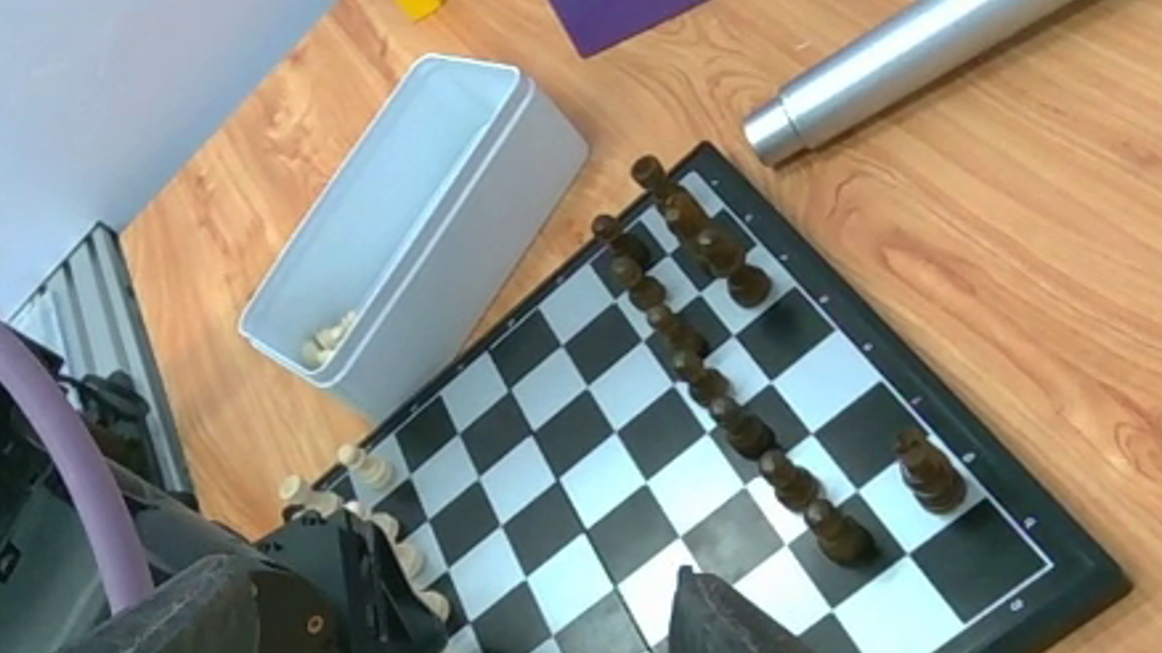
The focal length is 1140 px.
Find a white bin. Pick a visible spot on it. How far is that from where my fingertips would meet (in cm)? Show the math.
Where the fingertips would meet: pixel (458, 588), depth: about 14.9 cm
White bin: pixel (425, 229), depth: about 55.8 cm
Forward = object depth - fingertip depth = 55.8 - 14.9 = 40.9 cm
Right of the fingertips: about -3.2 cm
Down from the fingertips: about -12.6 cm
Straight-line distance = sqrt(forward^2 + right^2 + down^2) = sqrt(40.9^2 + (-3.2)^2 + (-12.6)^2) = 42.9 cm
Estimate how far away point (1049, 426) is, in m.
0.389
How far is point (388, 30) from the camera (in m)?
0.801
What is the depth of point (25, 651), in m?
0.235
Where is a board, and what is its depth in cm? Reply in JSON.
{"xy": [574, 489], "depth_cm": 48.2}
